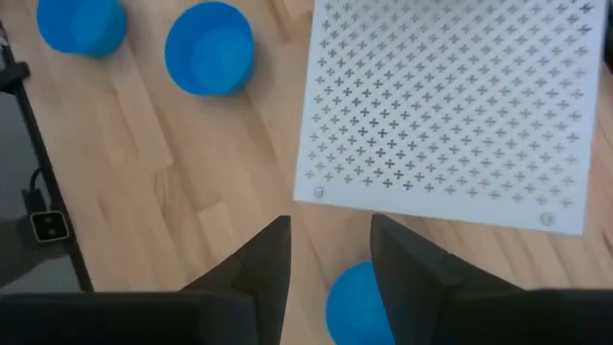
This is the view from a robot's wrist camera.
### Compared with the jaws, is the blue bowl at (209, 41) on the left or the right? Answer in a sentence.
For the blue bowl at (209, 41), it's left.

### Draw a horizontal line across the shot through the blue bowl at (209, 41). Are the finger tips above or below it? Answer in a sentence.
In the shot, the finger tips are below the blue bowl at (209, 41).

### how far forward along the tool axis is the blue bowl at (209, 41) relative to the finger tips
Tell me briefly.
Close to 36.6 cm.

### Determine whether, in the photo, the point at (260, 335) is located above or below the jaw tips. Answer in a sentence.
The point at (260, 335) appears below the jaw tips in the photo.

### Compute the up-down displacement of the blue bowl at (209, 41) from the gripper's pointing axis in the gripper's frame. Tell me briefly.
Looks like 7.8 cm up.

